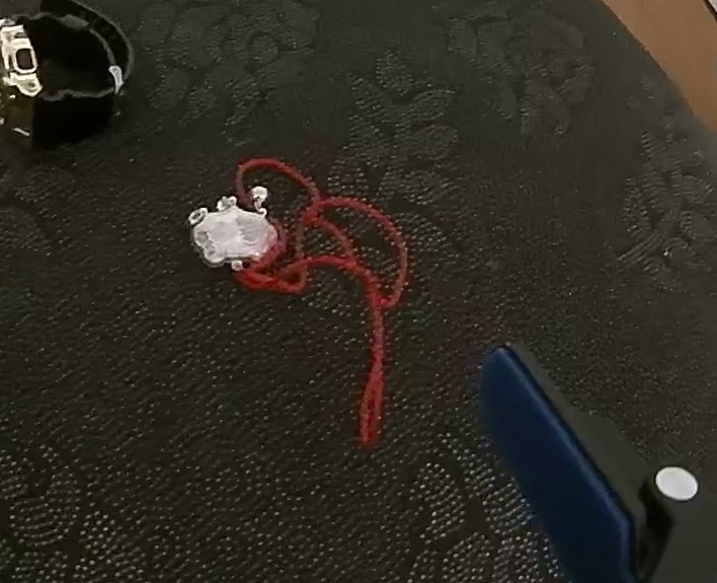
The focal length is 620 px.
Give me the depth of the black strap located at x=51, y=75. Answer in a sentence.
In camera coordinates, the black strap located at x=51, y=75 has a depth of 22.5 cm.

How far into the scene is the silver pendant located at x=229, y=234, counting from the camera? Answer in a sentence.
The camera sees the silver pendant located at x=229, y=234 at a depth of 23.0 cm.

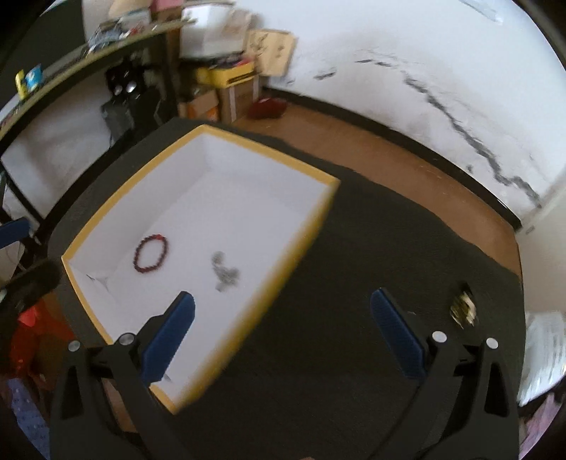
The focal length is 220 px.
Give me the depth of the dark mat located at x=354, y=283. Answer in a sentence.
In camera coordinates, the dark mat located at x=354, y=283 has a depth of 30.6 cm.

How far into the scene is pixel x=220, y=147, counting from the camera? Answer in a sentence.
The camera sees pixel x=220, y=147 at a depth of 32.6 cm.

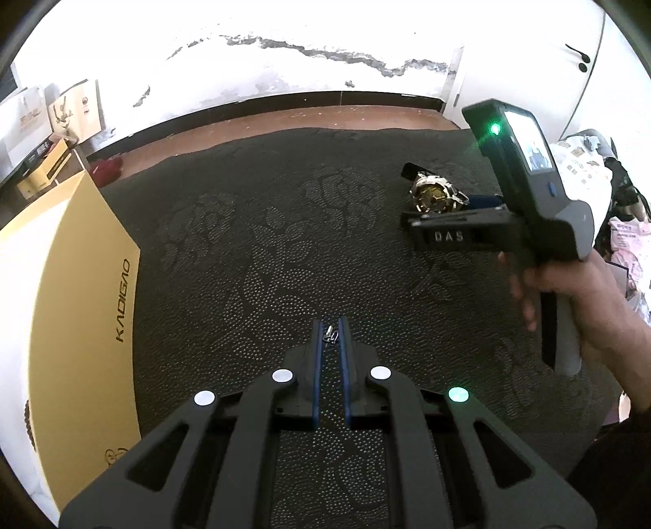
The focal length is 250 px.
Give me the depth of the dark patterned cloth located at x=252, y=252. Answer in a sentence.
In camera coordinates, the dark patterned cloth located at x=252, y=252 has a depth of 20.9 cm.

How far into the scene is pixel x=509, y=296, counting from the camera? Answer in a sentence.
The camera sees pixel x=509, y=296 at a depth of 20.3 cm.

